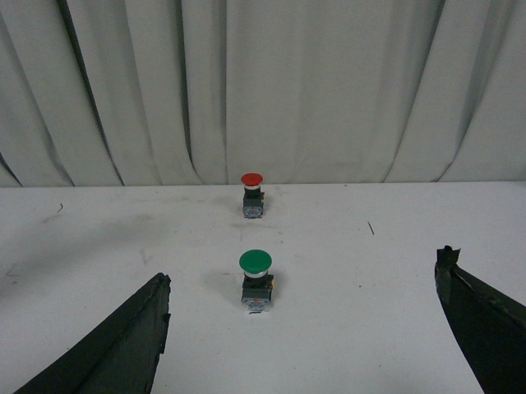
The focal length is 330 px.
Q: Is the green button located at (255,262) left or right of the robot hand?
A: left
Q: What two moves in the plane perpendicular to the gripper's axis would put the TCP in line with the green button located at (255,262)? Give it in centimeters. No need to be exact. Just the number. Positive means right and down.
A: [-2, 18]
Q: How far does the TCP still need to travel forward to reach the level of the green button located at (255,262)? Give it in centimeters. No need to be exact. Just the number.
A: 22
